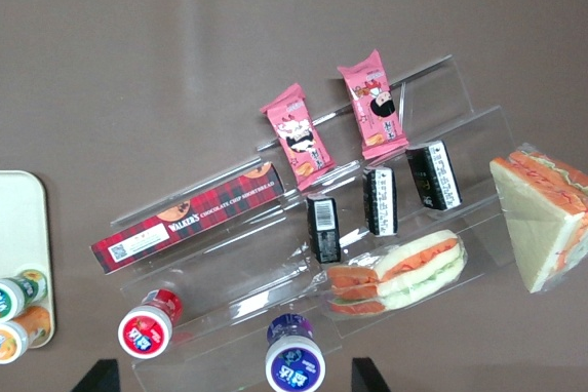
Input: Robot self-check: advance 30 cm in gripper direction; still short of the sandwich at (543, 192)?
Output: no
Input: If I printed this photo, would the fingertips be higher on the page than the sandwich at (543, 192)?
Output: no
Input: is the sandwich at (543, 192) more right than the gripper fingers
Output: yes
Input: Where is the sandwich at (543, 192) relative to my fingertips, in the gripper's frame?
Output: 25.9 cm to the right, then 5.8 cm up, then 20.6 cm forward
